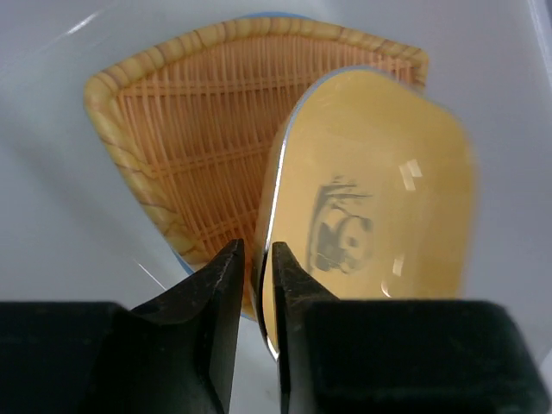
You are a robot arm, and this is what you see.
Which is nearer in depth, point 198,273 or point 65,33?
point 198,273
Is the distance from the camera to point 496,236 greater than the distance to point 15,285?
yes
Find the depth of point 17,97. Answer in centimetres. Roughly is fine.
approx. 19 cm
Quick one: depth of point 528,74? Answer in centimetres. Roughly is fine.
approx. 39 cm
Checking: how far is point 198,273 from point 496,236? Answer in centimetres. Roughly is fine.
approx. 42 cm
Say the depth of point 536,70. Answer in centimetres. Roughly is fine.
approx. 40 cm
